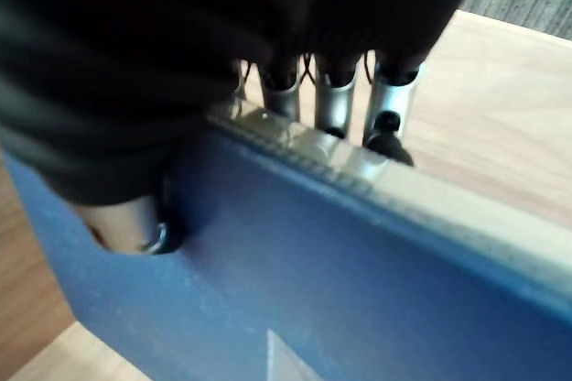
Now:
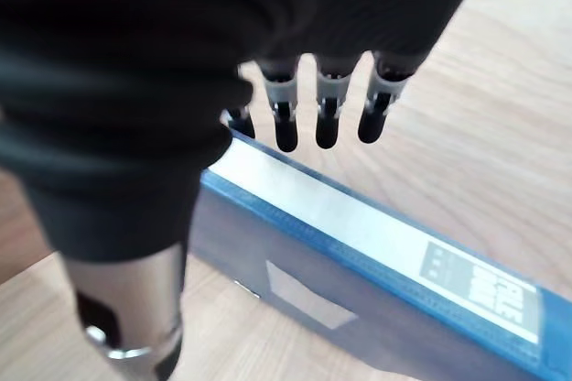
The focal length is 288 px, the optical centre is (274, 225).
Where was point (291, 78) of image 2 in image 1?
on the gripper
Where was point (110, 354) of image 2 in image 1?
on the gripper
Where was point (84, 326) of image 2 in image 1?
on the gripper
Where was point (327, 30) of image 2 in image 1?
on the gripper
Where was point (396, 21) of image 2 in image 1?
on the gripper
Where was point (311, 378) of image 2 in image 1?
out of view
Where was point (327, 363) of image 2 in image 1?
out of view
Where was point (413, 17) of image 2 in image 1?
on the gripper
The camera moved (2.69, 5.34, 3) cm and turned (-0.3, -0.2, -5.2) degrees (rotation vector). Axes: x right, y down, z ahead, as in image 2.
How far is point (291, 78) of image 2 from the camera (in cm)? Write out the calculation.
In image 1: it moves with the camera, so can't triangulate
Depth ~ 13.9 cm
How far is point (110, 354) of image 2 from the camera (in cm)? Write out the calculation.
In image 1: it moves with the camera, so can't triangulate
Depth ~ 8.0 cm
